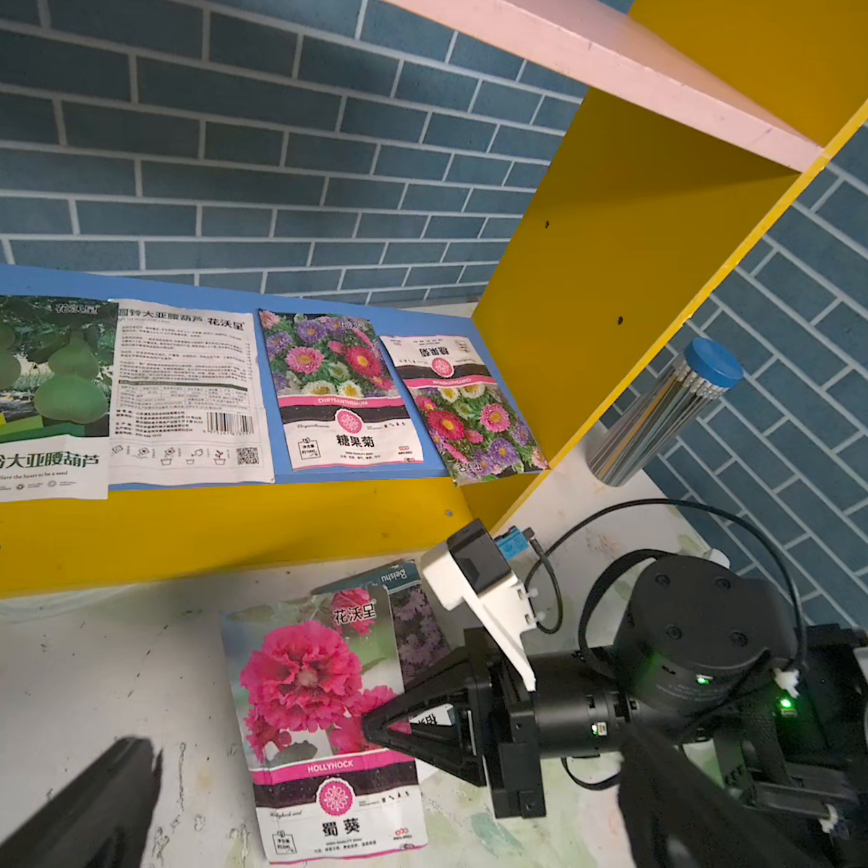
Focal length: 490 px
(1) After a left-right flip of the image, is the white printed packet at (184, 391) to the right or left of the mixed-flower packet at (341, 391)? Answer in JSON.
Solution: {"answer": "right"}
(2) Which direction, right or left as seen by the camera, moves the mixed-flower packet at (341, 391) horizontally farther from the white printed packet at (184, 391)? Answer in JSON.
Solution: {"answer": "right"}
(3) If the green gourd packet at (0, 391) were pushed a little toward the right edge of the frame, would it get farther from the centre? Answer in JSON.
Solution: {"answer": "no"}
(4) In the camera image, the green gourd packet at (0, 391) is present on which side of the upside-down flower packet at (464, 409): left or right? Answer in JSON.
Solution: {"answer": "left"}
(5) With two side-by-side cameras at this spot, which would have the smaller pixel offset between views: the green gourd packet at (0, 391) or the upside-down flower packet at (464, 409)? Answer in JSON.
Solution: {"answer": "the upside-down flower packet"}
